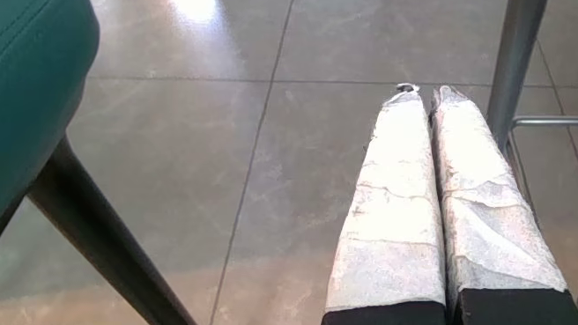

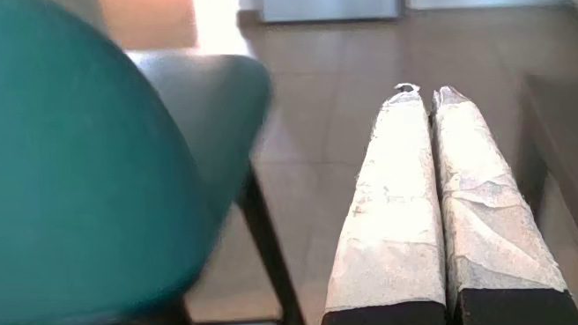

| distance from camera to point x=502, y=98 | 179.8 cm |
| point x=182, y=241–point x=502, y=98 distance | 157.4 cm |
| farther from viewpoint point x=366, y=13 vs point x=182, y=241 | point x=366, y=13 |
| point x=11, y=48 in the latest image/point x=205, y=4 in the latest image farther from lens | point x=205, y=4 in the latest image |
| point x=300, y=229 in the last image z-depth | 139.1 cm |
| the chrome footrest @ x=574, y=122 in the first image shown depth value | 86.2 cm |
